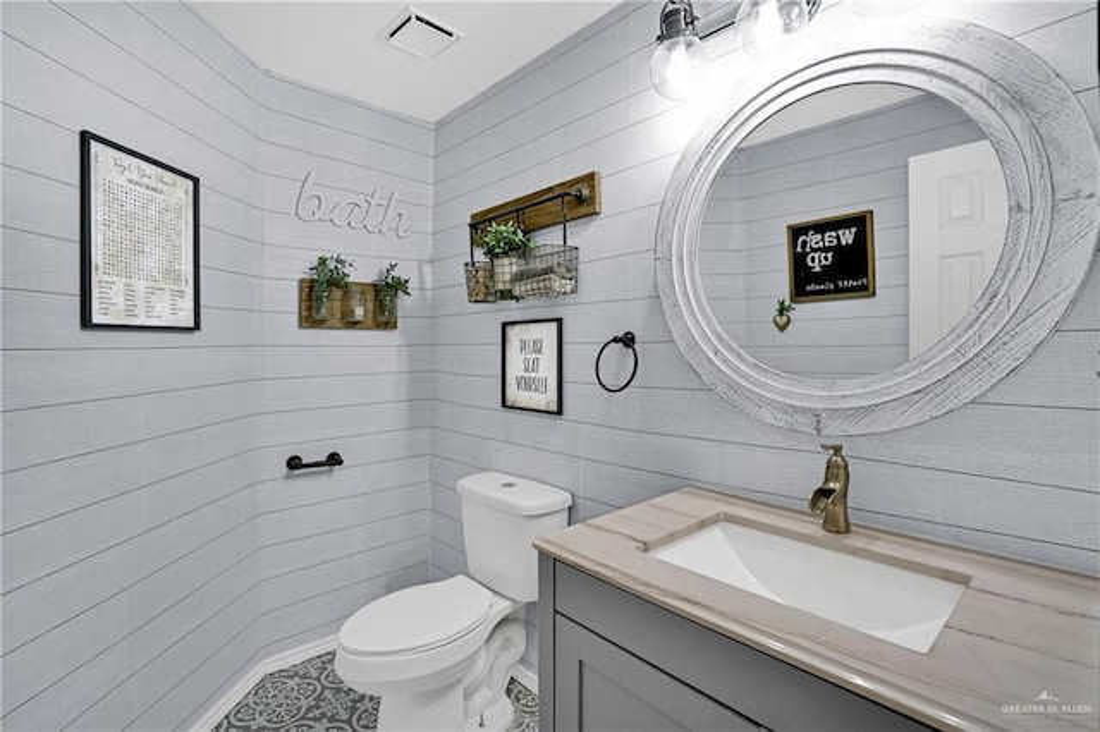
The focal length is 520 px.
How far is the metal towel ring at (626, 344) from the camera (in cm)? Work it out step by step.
Edges: (616, 334), (616, 393)
Actual size ≈ 18.8 cm
Apparent size = 393 − 334 = 59 px
Depth = focal length × actual size / apparent size = 520 × 18.8 / 59 = 165.7 cm
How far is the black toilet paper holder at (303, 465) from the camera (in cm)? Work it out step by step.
Edges: (285, 464), (343, 459)
Actual size ≈ 24.6 cm
Apparent size = √((343 − 285)² + (464 − 459)²) = 58 px
Depth = focal length × actual size / apparent size = 520 × 24.6 / 58 = 220.6 cm
